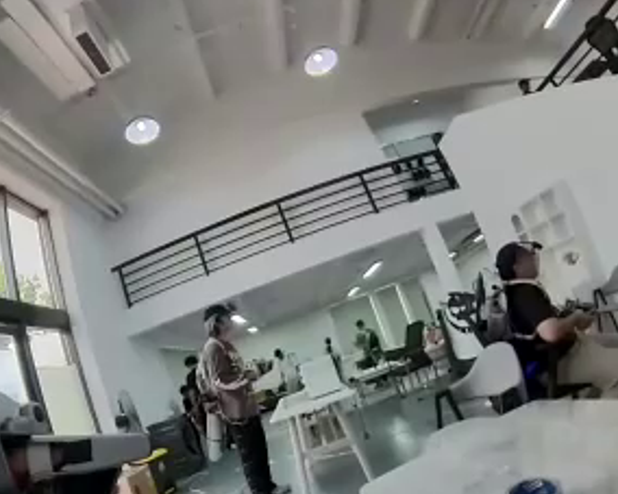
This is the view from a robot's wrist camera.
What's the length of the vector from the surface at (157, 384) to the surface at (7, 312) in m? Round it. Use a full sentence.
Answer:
A string stretched from the surface at (157, 384) to the surface at (7, 312) would measure 3.2 meters.
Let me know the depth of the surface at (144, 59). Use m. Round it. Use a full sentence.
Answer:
The distance from the camera to the surface at (144, 59) is 5.0 meters.
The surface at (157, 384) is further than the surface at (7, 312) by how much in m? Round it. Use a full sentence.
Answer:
Seen from the camera, the surface at (157, 384) lies further off than the surface at (7, 312) by about 2.5 meters.
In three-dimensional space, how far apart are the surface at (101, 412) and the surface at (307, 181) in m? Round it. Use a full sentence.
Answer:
Going straight from the surface at (101, 412) to the surface at (307, 181) covers 5.2 meters.
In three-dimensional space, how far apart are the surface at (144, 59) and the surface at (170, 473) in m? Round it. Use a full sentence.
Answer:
The distance of the surface at (144, 59) from the surface at (170, 473) is about 6.4 meters.
